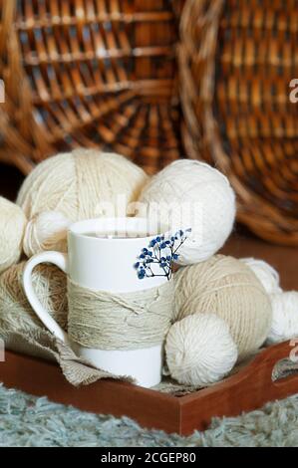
Question: How wide should I open the fingers to get around the mug handle?
Answer: 4.0 centimeters.

Question: So how far away from us is the mug handle in this picture?
Answer: 112.1 centimeters.

Question: Figure out the length of the twine rope wrapped around mug at <120, 317>.
Answer: 8.8 centimeters.

Question: How long do you think the blue dried flower sprig is?
Answer: 6.1 centimeters.

